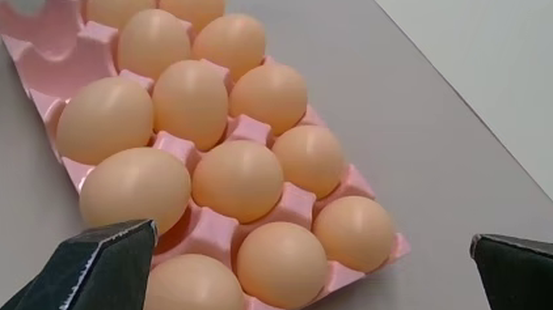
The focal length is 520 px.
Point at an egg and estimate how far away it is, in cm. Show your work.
Location: (354, 228)
Edges: (319, 214), (392, 248)
Span in the image = sqrt((392 - 319)**2 + (248 - 214)**2) = 81 px
Actual span ~ 4.0 cm
Distance = focal length * actual span / span in the image = 520 * 4.0 / 81 = 25.7 cm
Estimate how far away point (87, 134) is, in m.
0.230
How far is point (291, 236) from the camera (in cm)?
22.2
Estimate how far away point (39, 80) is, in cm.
27.3
